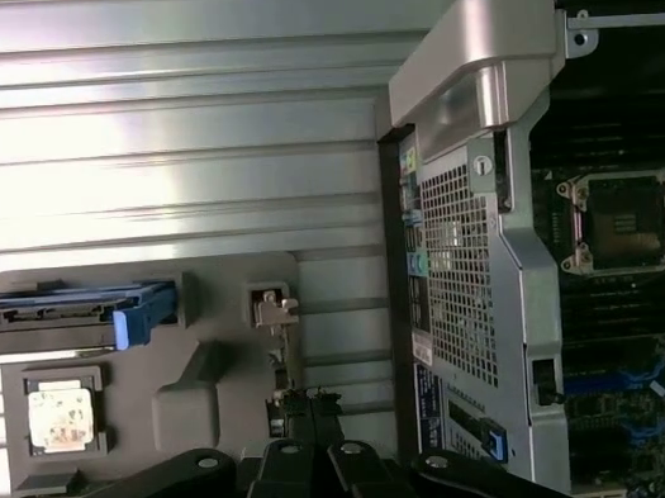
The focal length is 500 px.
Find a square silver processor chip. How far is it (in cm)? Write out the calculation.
Position in the image: (60, 408)
Edges: (59, 382), (63, 452)
Size in the image = √((63 − 59)² + (452 − 382)²) = 70 px
Actual size ≈ 4.8 cm
Depth = focal length × actual size / size in the image = 500 × 4.8 / 70 = 34.3 cm
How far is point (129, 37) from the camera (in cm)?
36.1
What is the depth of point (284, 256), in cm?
36.8
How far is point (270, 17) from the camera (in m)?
0.366
